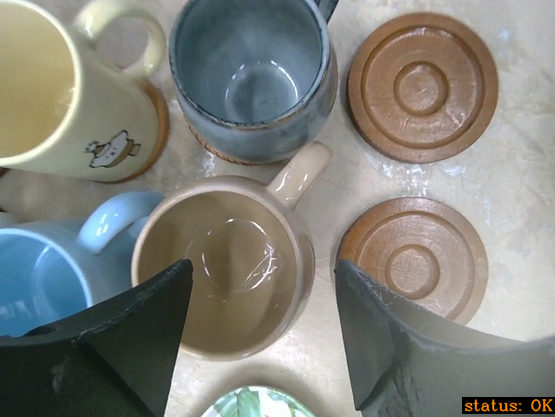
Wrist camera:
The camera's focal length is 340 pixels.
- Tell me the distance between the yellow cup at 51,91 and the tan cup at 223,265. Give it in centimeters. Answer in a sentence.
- The estimated distance from the tan cup at 223,265 to the yellow cup at 51,91 is 17.0 cm.
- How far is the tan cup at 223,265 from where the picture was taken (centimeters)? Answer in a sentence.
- The picture puts the tan cup at 223,265 at a depth of 25.2 cm.
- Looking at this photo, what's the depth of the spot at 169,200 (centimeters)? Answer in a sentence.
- Judging by eye, the spot at 169,200 is 16.3 cm from the camera.
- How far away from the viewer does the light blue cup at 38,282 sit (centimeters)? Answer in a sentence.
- Along the camera's viewing axis, the light blue cup at 38,282 is 24.3 cm out.
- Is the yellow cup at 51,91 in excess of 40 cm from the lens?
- no
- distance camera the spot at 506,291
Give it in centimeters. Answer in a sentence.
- The camera's distance to the spot at 506,291 comes out to 25.4 cm.
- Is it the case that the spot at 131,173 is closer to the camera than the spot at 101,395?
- no
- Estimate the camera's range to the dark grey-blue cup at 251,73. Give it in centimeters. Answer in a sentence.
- The distance from the camera to the dark grey-blue cup at 251,73 is 24.4 cm.
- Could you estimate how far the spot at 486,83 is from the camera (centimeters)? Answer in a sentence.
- The camera sees the spot at 486,83 at a depth of 24.4 cm.
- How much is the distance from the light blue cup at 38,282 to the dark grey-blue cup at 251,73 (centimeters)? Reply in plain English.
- Straight-line distance, the light blue cup at 38,282 to the dark grey-blue cup at 251,73: 21.7 cm.
